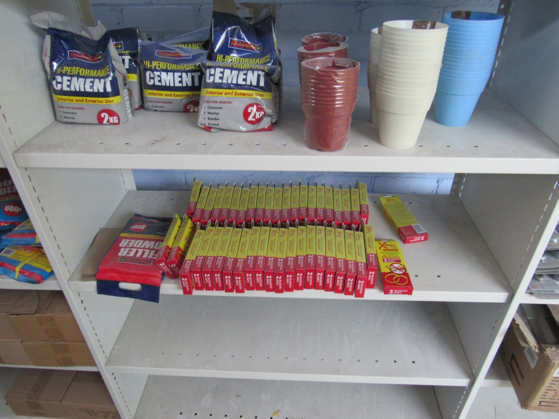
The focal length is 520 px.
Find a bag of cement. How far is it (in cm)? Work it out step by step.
Location: (83, 72)
Endpoints: (49, 12), (112, 123)
Span in the image = sqrt((112 - 49)**2 + (123 - 12)**2) = 128 px
Real span ~ 24.0 cm
Distance from the camera = focal length * real span / span in the image = 520 * 24.0 / 128 = 97.5 cm
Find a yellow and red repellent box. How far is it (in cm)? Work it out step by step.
Location: (360, 264)
Endpoints: (359, 231), (361, 298)
Span in the image = sqrt((361 - 359)**2 + (298 - 231)**2) = 67 px
Real span ~ 13.3 cm
Distance from the camera = focal length * real span / span in the image = 520 * 13.3 / 67 = 103.2 cm
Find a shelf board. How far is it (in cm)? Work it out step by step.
Location: (421, 261)
Endpoints: (86, 254), (498, 267)
Span in the image = sqrt((498 - 86)**2 + (267 - 254)**2) = 412 px
Real span ~ 90.4 cm
Distance from the camera = focal length * real span / span in the image = 520 * 90.4 / 412 = 114.1 cm
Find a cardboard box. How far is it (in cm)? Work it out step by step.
Location: (44, 317)
Endpoints: (12, 307), (83, 335)
Span in the image = sqrt((83 - 12)**2 + (335 - 307)**2) = 76 px
Real span ~ 17.1 cm
Distance from the camera = focal length * real span / span in the image = 520 * 17.1 / 76 = 117.0 cm
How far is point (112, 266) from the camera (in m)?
1.082
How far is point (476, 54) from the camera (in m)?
0.889
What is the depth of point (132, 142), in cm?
95.5
